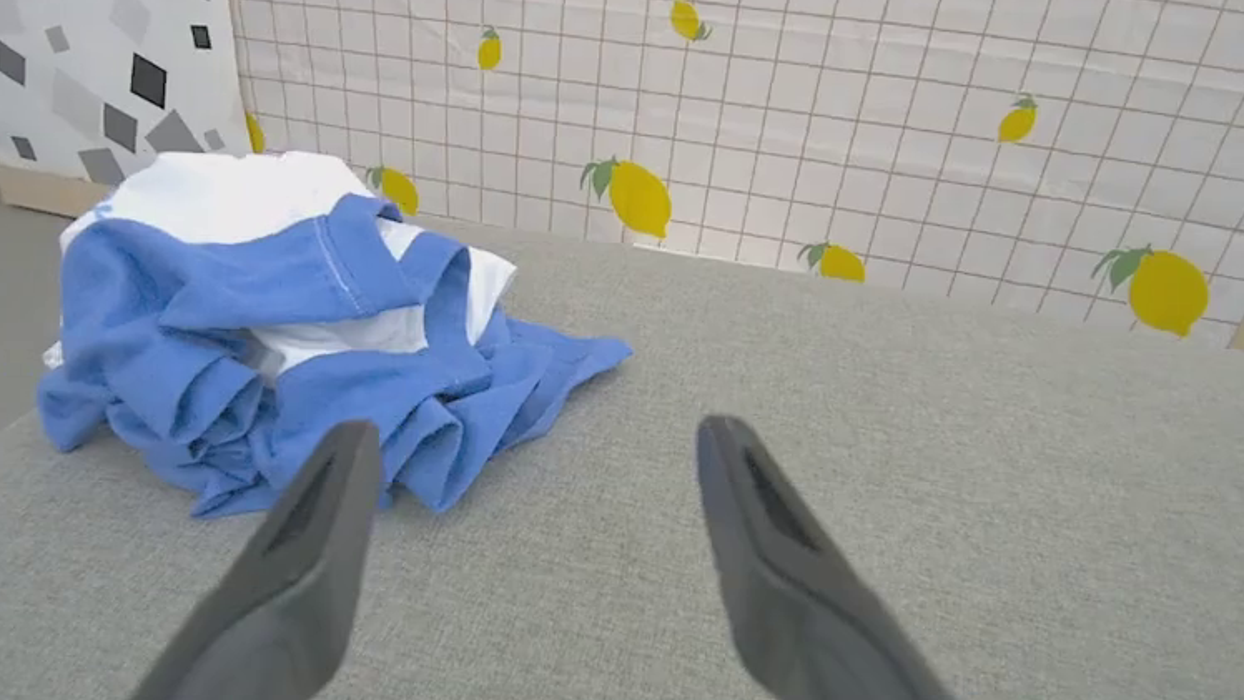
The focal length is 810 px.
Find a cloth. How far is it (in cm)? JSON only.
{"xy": [168, 296], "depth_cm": 29.9}
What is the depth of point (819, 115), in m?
0.89
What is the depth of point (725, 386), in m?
0.37
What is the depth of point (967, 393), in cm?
36.9
